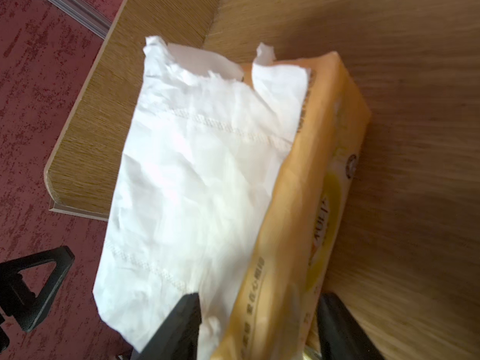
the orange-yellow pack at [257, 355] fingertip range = 0.5 in
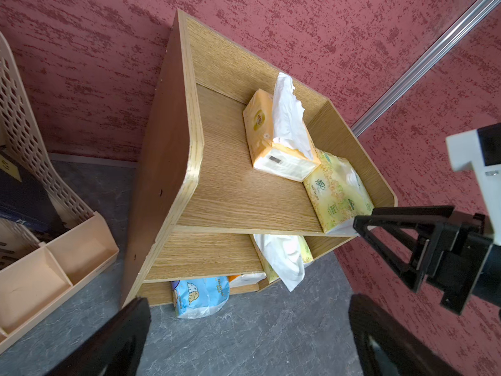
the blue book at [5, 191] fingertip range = 16.0 in
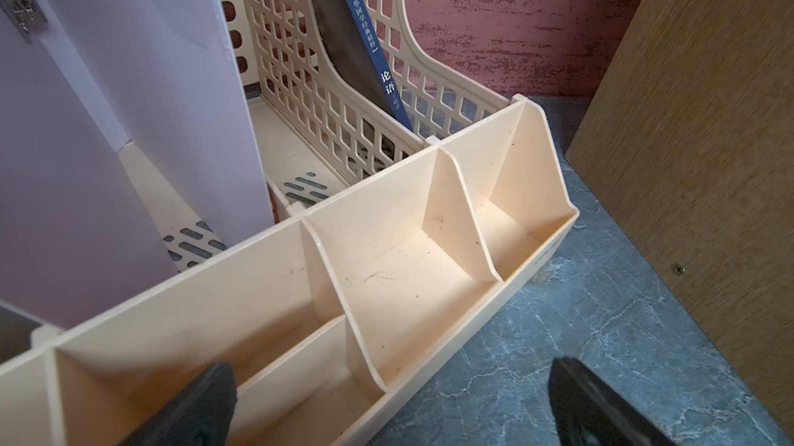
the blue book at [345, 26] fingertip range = 5.9 in
